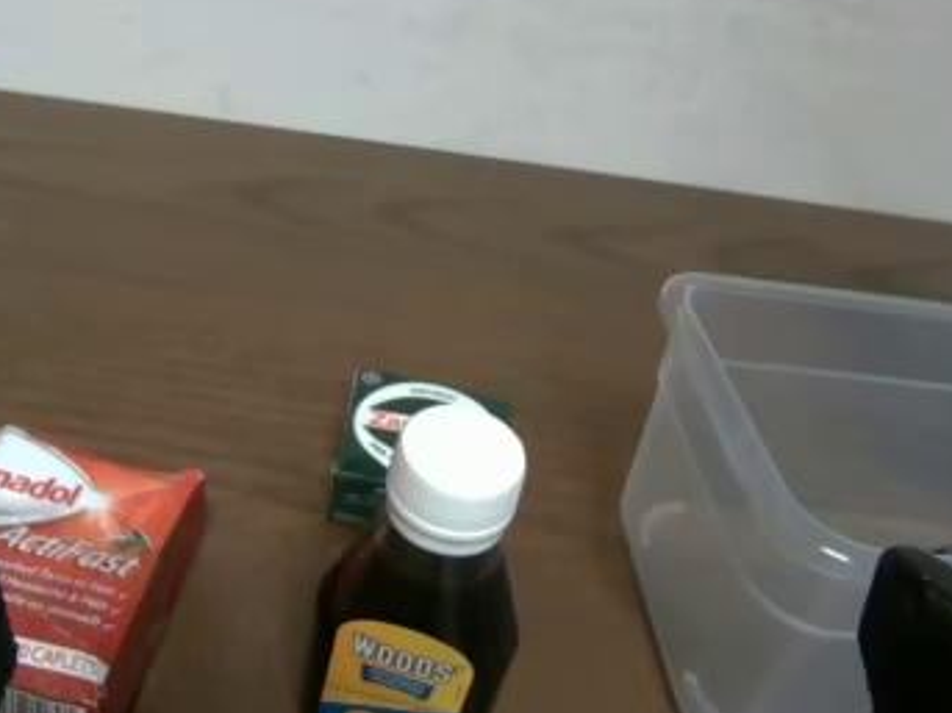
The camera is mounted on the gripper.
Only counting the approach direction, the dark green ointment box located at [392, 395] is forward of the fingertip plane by 22.0cm.
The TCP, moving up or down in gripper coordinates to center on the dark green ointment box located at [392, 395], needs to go 11.8cm down.
